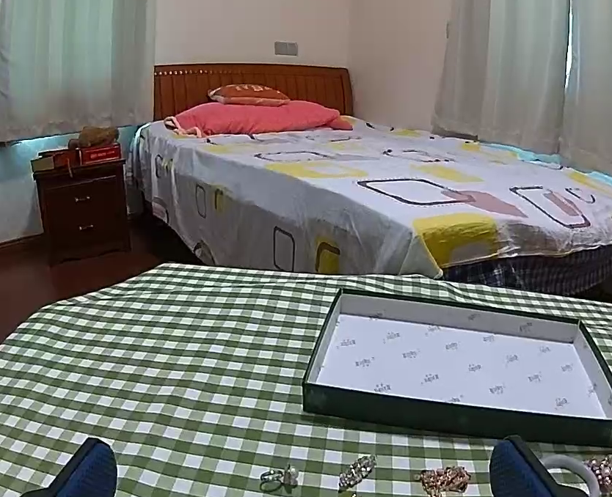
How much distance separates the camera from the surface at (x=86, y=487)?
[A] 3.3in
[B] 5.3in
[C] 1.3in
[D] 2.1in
A
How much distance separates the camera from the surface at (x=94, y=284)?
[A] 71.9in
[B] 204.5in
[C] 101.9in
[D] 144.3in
A
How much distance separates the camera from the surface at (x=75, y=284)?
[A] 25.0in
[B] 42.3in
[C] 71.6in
C
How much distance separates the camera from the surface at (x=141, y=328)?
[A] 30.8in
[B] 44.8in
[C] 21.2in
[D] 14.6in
C
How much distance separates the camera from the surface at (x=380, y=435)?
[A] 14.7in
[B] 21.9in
A
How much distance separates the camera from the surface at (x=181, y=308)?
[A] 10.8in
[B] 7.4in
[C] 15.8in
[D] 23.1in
D
